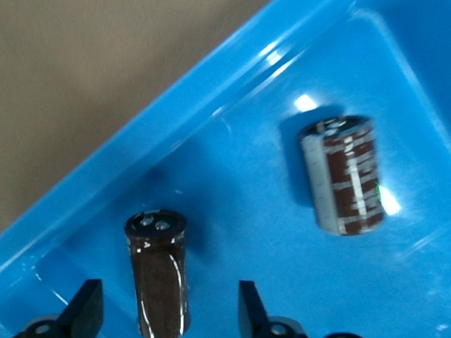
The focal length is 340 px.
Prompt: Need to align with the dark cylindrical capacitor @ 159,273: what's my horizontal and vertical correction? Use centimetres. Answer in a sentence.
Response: It needs 0 cm left and 2 cm up.

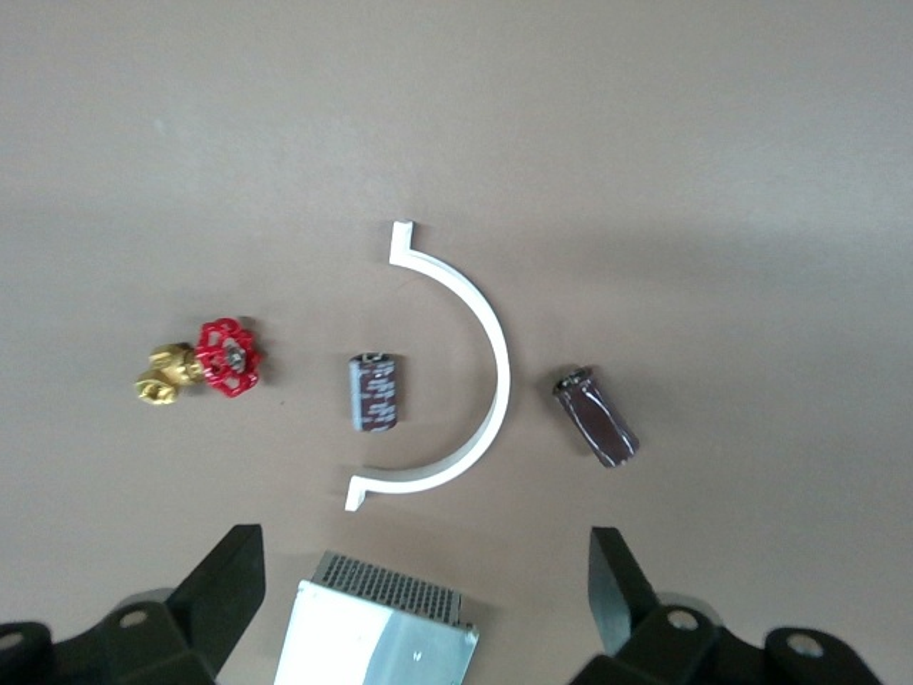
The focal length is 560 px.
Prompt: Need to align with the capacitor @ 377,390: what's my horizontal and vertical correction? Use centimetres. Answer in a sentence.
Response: It needs 4 cm left and 2 cm up.

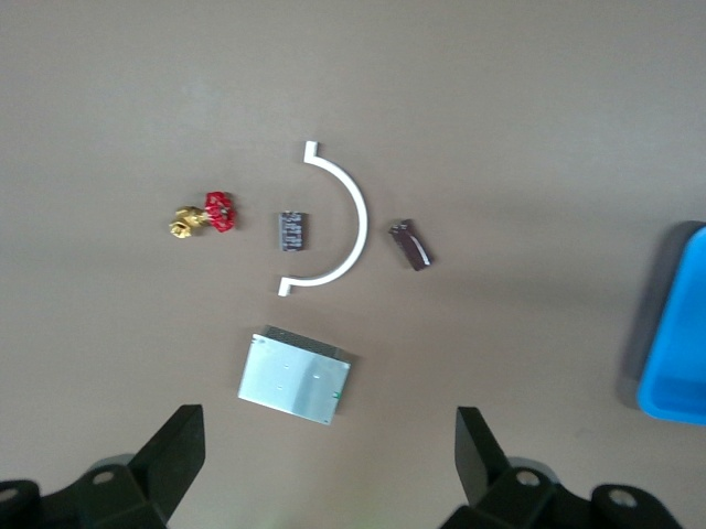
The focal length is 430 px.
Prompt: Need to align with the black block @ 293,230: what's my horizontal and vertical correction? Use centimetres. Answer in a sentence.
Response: It needs 7 cm left and 8 cm up.

